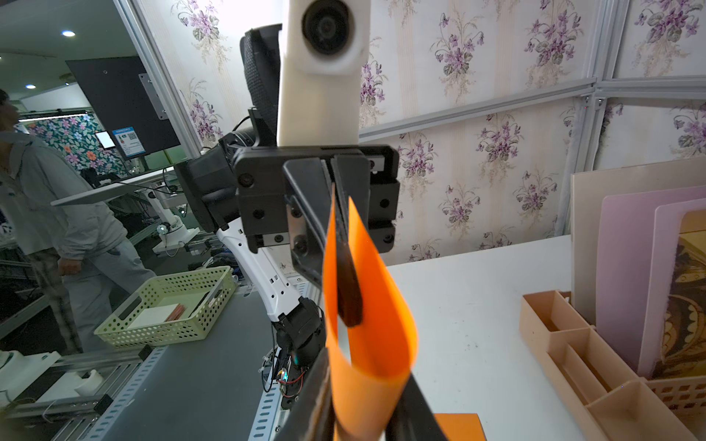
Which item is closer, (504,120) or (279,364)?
(279,364)

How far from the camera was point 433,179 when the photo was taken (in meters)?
0.729

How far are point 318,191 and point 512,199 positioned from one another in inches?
31.77

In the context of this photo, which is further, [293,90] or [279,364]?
[279,364]

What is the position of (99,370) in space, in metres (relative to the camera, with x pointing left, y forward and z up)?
(0.679, 0.655, -0.375)

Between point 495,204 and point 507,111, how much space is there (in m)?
0.248

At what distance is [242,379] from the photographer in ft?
1.798

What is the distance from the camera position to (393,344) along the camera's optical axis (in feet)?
0.233

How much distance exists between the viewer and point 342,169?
13.0 cm

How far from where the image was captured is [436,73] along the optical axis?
2.020ft

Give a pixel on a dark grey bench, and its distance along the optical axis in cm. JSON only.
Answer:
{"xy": [198, 381], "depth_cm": 56.5}

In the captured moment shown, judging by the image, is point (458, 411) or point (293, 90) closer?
point (293, 90)

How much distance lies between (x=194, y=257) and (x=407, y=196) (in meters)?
1.025

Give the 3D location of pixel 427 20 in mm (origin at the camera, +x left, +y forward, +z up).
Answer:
(-167, 570, 428)

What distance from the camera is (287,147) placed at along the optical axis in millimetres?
149

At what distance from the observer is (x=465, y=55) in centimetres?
60.1

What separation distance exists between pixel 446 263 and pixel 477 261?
0.086m

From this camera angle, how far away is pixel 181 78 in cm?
61.3
